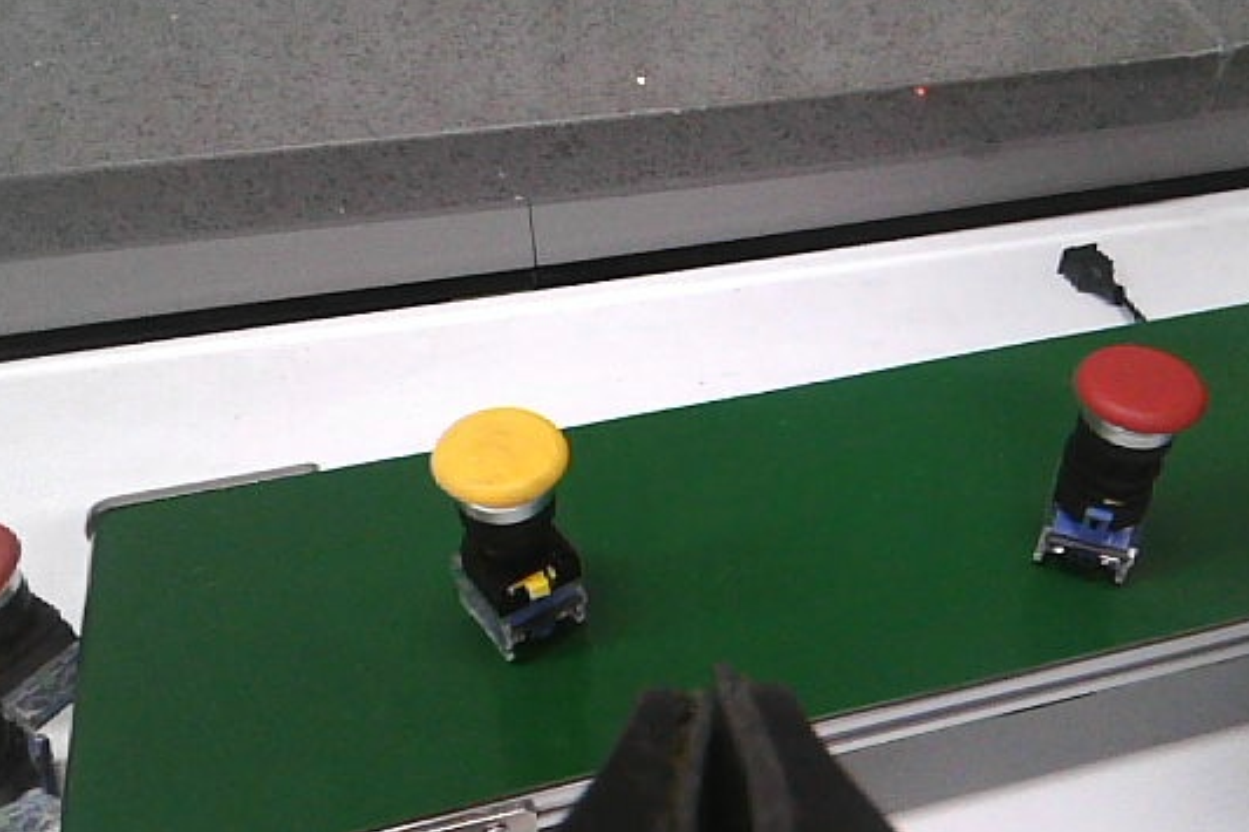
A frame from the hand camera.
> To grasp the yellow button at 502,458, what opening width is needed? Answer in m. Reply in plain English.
About 0.037 m across.
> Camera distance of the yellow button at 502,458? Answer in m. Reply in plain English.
Looks like 0.322 m.
